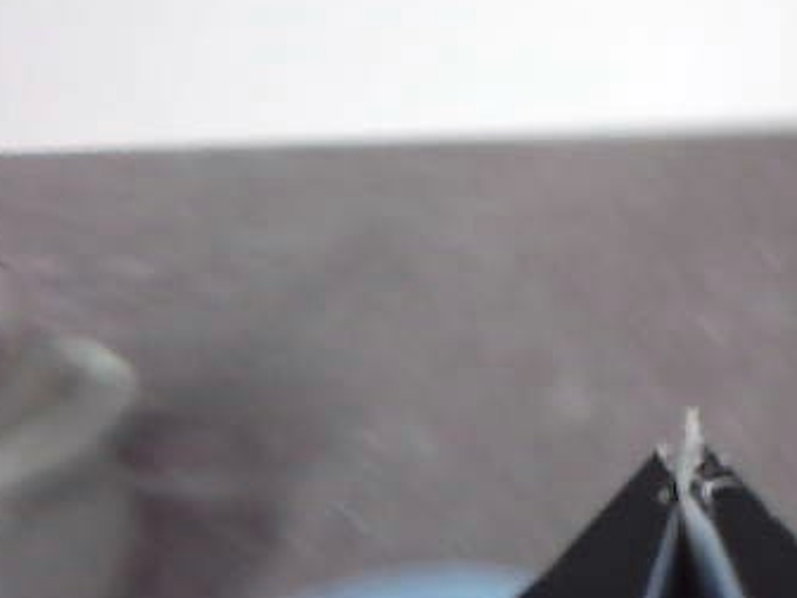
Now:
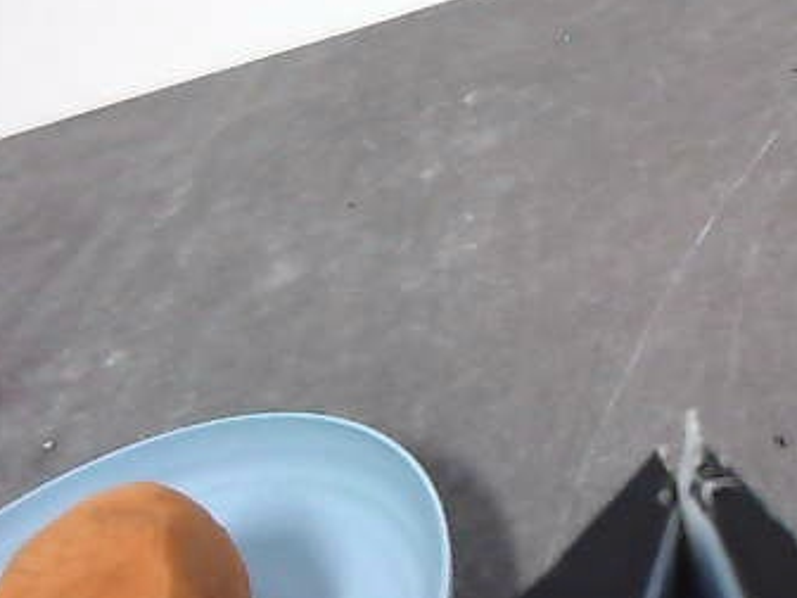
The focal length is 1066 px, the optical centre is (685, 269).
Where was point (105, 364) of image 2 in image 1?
[421, 445]
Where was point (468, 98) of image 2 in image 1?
[774, 251]
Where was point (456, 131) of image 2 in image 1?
[759, 289]
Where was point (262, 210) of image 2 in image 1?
[571, 316]
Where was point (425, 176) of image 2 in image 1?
[724, 334]
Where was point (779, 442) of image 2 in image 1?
out of view
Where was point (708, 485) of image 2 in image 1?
on the gripper
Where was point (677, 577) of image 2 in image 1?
on the gripper
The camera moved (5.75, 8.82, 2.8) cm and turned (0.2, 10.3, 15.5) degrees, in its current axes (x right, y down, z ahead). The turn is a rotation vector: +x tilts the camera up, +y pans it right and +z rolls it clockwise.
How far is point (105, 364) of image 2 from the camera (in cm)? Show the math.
Same point in image 1: (421, 445)
Lens distortion: small
With the camera's turn undone = (421, 445) rotated by (-0.2, -10.3, -15.5) degrees = (270, 554)
Shift in y = 554 - 364 = 190 px
Pixels from centre = 554 - 269 = 285 px
Depth = (focal length * move down - pixels from centre * move ahead) / shift = (1066 * 8.82 - 285 * 2.8) / 190 = (9402.12 - 798) / 190 = 8604.12 / 190 = 45.3 cm
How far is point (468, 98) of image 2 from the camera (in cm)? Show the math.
Same point in image 1: (774, 251)
Lens distortion: small
With the camera's turn undone = (774, 251) rotated by (-0.2, -10.3, -15.5) degrees = (577, 257)
Shift in y = 257 - 98 = 159 px
Pixels from centre = 257 - 269 = -12 px
Depth = (focal length * move down - pixels from centre * move ahead) / shift = (1066 * 8.82 - (-12) * 2.8) / 159 = (9402.12 - (-33.6)) / 159 = 9435.72 / 159 = 59.3 cm
